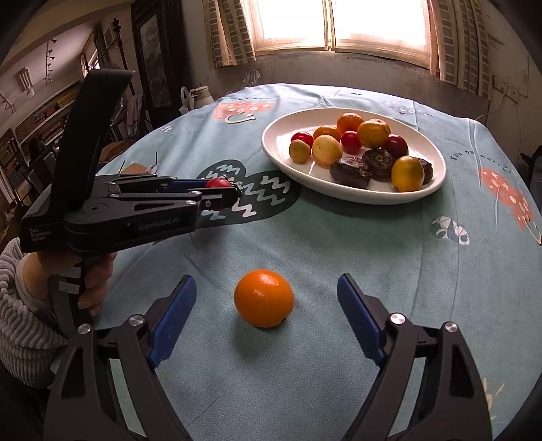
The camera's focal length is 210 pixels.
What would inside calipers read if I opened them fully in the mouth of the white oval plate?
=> Roughly 0.248m
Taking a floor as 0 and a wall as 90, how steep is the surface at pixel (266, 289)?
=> Roughly 18°
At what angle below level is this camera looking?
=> Roughly 44°
